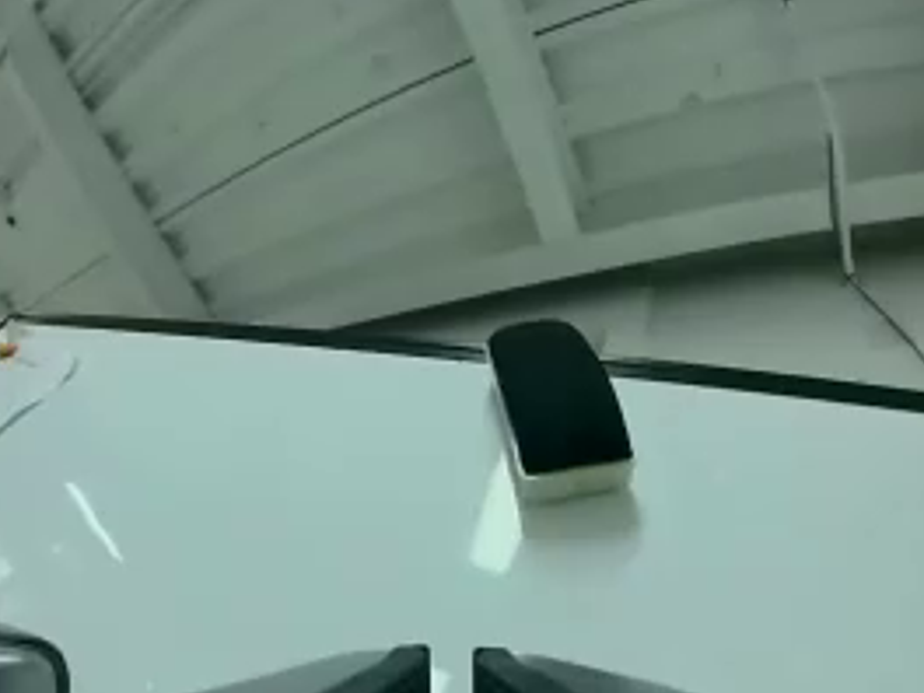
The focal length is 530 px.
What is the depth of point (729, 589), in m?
0.20
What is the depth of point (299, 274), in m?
1.94
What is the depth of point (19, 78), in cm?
152.8
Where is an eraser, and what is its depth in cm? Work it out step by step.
Location: (561, 407)
Edge pixels: (498, 421), (617, 395)
Apparent size = √((617 - 498)² + (421 - 395)²) = 122 px
True size ≈ 5.7 cm
Depth = focal length × true size / apparent size = 530 × 5.7 / 122 = 24.8 cm
